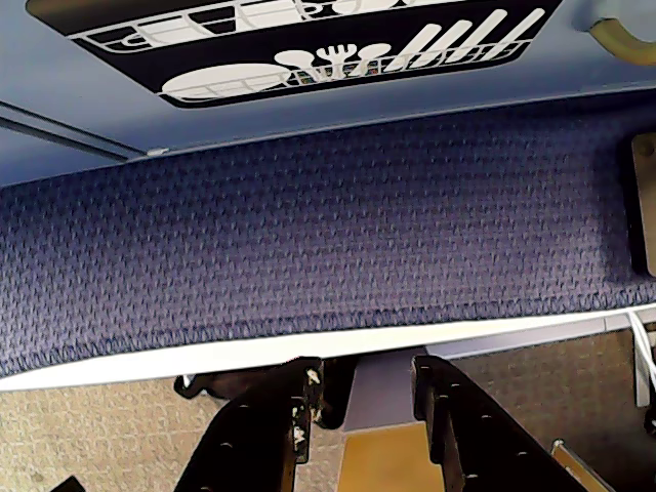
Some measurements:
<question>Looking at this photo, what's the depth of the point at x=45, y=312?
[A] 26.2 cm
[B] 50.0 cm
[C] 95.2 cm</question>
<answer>A</answer>
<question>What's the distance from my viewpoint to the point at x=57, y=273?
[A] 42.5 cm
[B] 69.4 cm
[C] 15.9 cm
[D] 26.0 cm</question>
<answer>D</answer>
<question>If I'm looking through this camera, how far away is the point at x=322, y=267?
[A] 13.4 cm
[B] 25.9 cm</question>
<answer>B</answer>
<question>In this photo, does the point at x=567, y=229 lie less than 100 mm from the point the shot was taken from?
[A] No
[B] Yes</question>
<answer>A</answer>
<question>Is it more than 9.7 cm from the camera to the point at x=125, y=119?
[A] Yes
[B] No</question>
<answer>A</answer>
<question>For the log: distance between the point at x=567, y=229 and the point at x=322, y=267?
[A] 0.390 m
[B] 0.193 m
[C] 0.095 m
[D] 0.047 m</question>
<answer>C</answer>
